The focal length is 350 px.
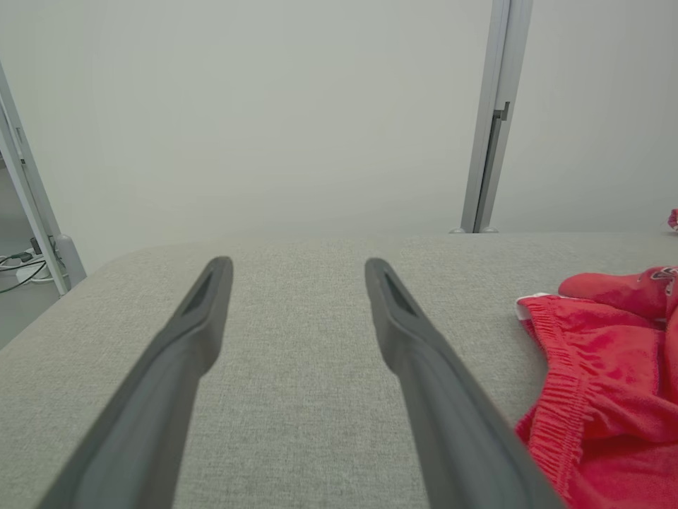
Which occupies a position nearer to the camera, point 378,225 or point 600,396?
point 600,396

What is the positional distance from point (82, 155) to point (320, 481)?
856 mm

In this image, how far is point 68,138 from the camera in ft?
2.321

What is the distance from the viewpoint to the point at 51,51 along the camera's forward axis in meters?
0.621

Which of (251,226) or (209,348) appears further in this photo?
(251,226)

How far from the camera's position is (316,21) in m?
0.608

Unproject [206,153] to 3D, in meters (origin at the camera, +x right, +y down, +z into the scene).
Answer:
(-0.287, -0.221, 0.722)

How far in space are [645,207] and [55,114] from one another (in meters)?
1.299

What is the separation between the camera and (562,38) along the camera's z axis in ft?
2.060

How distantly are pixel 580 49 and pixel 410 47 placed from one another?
0.308 metres

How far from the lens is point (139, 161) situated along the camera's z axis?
732 mm

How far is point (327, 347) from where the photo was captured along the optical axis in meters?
0.289

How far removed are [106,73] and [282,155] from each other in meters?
0.391

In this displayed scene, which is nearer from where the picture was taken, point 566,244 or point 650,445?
point 650,445

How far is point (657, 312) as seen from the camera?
0.265 m

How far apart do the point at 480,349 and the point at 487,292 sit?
84mm

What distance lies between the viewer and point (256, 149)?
71.9 cm

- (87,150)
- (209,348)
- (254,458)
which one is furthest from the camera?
(87,150)

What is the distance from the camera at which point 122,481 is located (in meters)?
0.048

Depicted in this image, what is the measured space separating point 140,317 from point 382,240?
304 mm

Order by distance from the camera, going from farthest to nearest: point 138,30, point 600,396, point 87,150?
point 87,150
point 138,30
point 600,396

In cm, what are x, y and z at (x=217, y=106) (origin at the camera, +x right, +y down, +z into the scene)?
(-24.7, -30.3, 67.6)

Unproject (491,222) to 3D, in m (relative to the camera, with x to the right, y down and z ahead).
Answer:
(0.339, -0.073, 0.803)
